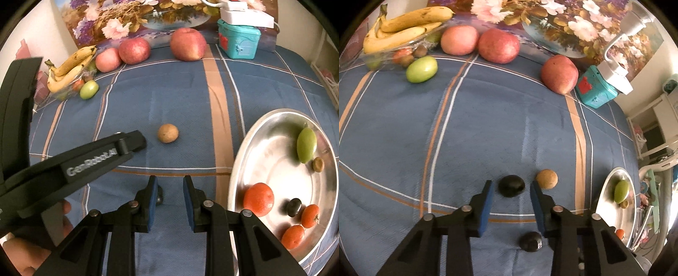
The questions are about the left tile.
Could a parallel gripper set to 3.8 centimetres close around the tan fruit @ column 168, row 133? Answer: yep
